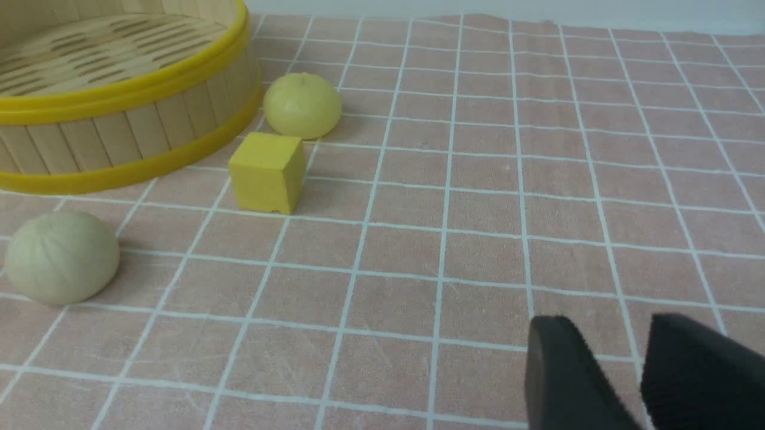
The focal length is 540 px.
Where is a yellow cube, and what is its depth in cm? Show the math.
Location: (266, 163)
Opposite edges: (261, 211), (271, 134)
Apparent span = √((271 - 261)² + (211 - 134)²) = 78 px
Physical span ≈ 4.7 cm
Distance from the camera = focal length × physical span / apparent span = 540 × 4.7 / 78 = 32.5 cm
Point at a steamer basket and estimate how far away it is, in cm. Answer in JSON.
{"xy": [121, 103], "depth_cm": 32.2}
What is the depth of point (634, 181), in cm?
35.9
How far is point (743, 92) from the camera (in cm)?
43.9
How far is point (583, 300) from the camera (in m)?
0.287
